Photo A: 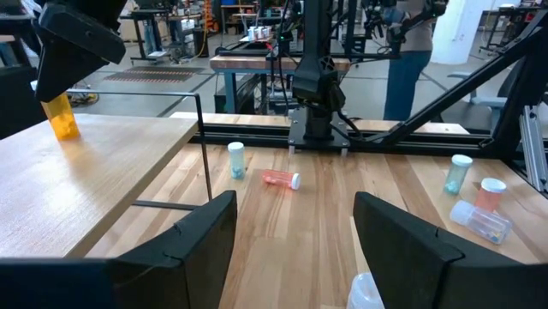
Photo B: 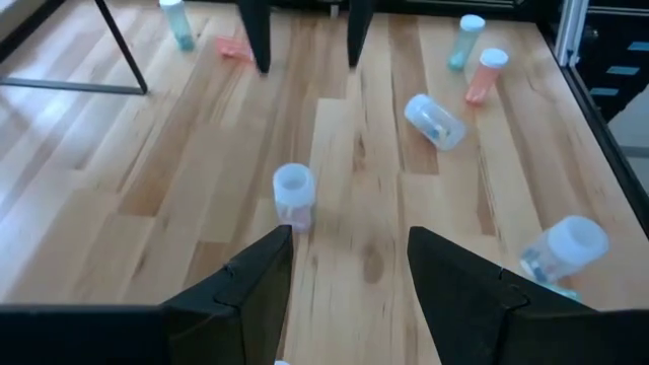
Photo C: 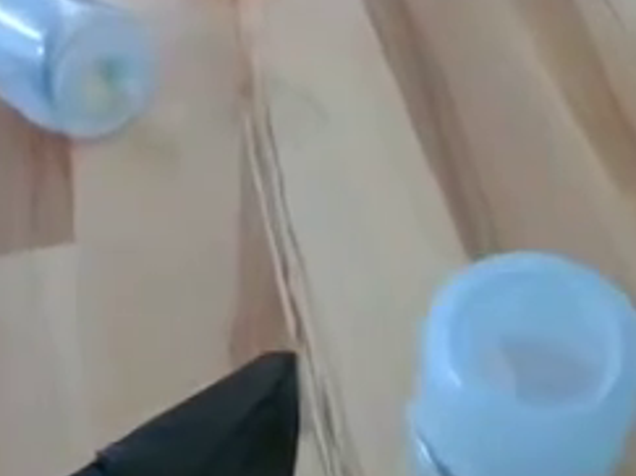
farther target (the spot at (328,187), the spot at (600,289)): spot at (328,187)
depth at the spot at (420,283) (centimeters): 19.4
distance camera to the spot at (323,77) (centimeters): 24.0
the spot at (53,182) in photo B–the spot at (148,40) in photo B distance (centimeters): 23.9
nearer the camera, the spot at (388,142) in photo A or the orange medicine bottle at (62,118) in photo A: orange medicine bottle at (62,118) in photo A
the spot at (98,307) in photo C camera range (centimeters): 19.6
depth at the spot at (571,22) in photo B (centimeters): 42.5
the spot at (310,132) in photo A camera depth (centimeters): 57.5
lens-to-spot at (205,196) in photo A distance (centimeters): 44.8
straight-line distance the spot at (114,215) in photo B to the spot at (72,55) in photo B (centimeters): 27.1
